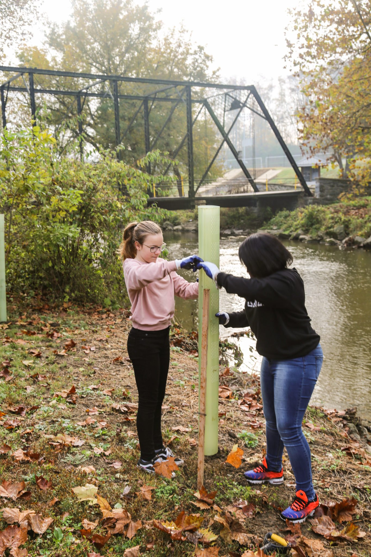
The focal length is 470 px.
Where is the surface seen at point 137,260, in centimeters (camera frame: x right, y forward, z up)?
(-30, 300, 11)

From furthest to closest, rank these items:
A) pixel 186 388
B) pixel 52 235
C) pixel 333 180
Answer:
pixel 333 180, pixel 52 235, pixel 186 388

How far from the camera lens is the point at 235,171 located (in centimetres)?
5994

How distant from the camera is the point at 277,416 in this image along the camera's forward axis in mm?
2678

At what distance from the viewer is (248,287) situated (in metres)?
2.50

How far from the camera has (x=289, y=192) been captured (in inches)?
1082

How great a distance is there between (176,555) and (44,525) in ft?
2.27

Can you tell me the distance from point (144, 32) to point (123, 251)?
31.3 metres

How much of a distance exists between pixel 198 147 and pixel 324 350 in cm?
2601

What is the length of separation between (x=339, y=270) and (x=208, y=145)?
67.4ft

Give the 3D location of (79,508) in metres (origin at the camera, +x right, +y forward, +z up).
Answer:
(-0.59, 2.60, -1.27)

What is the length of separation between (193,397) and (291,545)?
7.16 feet

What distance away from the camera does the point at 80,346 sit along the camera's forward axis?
19.1 feet

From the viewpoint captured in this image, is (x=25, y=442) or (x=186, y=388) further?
(x=186, y=388)

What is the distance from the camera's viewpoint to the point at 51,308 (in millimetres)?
7527

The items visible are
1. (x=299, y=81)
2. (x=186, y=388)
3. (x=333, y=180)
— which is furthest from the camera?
(x=333, y=180)

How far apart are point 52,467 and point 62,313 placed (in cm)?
445

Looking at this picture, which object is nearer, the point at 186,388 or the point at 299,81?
the point at 186,388

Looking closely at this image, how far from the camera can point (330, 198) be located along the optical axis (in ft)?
90.5

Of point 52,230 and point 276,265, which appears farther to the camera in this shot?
point 52,230

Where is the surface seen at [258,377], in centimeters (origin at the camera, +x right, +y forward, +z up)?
(89, 570, -120)

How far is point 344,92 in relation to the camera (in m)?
15.2

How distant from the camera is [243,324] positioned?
3066mm
